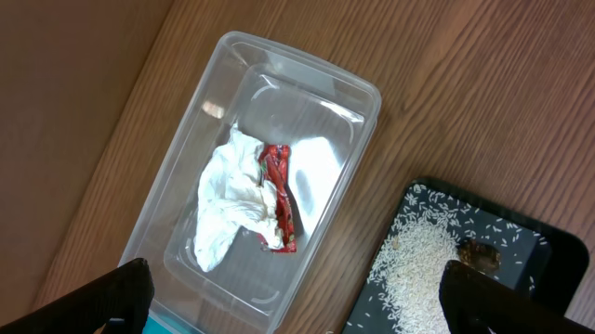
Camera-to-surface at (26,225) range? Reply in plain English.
Close to 41.4 centimetres.
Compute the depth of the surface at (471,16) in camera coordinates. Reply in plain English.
36.5 centimetres.
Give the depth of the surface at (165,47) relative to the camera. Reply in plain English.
It's about 45.4 centimetres away.
